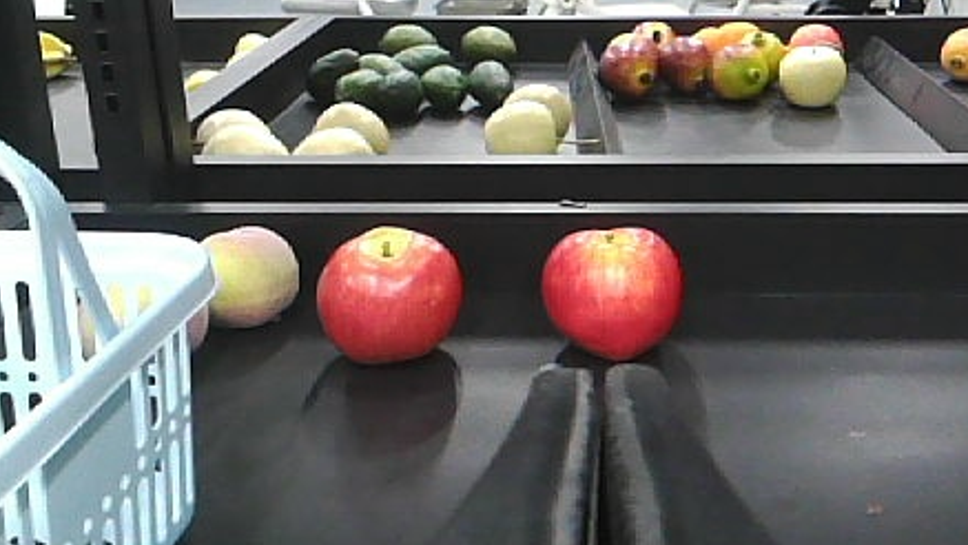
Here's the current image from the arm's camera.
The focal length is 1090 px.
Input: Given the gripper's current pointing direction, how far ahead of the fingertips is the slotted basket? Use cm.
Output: about 24.8 centimeters
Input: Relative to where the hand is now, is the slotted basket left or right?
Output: left
